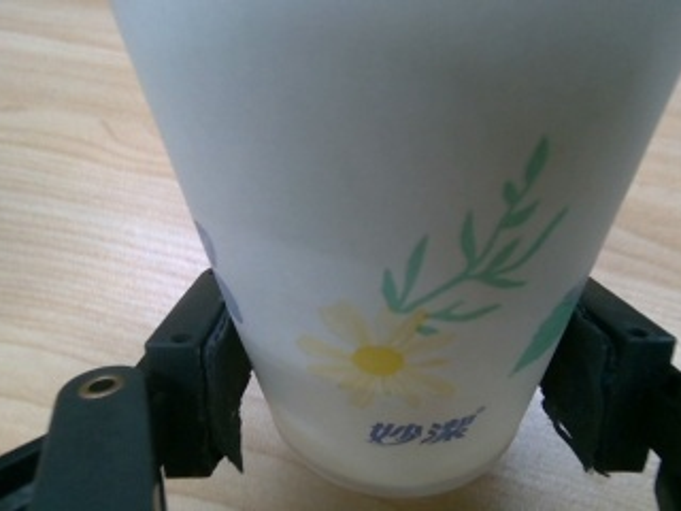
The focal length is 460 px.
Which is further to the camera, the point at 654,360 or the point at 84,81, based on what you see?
the point at 84,81

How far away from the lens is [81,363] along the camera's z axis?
140 millimetres

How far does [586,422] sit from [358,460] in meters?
0.04

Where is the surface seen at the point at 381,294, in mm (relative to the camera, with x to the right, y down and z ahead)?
(4, 4, 50)

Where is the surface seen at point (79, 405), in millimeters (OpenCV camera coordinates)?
(-33, 19, 59)

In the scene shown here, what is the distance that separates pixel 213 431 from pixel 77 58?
249 millimetres

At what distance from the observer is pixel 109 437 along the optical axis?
5.4cm

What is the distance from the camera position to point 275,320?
0.06 m

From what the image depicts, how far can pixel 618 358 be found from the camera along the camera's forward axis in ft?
0.22

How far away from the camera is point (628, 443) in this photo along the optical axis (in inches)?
2.72

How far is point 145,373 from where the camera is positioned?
65 mm

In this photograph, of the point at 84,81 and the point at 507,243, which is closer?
the point at 507,243

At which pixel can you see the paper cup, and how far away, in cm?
(409,213), 4.2 cm

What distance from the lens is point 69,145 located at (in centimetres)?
20.1

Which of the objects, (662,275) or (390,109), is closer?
(390,109)

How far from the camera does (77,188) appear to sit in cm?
18.5

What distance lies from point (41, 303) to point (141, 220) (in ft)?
0.14

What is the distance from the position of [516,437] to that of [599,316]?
59mm
